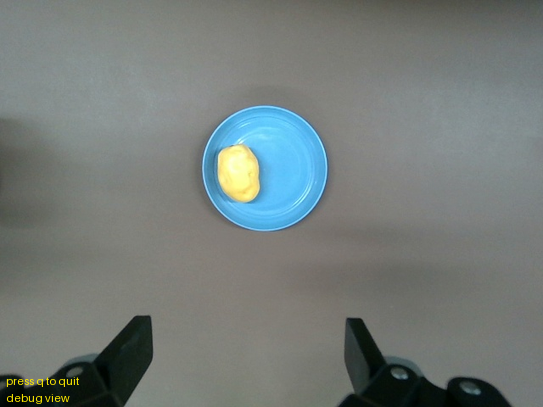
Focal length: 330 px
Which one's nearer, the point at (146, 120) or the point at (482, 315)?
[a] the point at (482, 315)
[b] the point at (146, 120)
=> b
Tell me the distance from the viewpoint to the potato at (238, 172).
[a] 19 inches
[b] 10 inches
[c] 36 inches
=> a
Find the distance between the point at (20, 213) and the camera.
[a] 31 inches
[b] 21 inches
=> b
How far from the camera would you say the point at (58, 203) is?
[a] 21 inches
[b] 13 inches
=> a
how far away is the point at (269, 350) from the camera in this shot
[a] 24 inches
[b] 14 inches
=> a
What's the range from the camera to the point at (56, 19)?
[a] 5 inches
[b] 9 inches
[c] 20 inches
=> c
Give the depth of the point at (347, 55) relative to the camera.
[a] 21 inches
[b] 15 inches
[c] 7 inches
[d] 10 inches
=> a
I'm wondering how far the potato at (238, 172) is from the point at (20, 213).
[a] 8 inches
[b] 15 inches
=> b
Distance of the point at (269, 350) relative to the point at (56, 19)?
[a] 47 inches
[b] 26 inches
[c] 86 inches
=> b
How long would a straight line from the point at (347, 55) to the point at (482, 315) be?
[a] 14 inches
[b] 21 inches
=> b
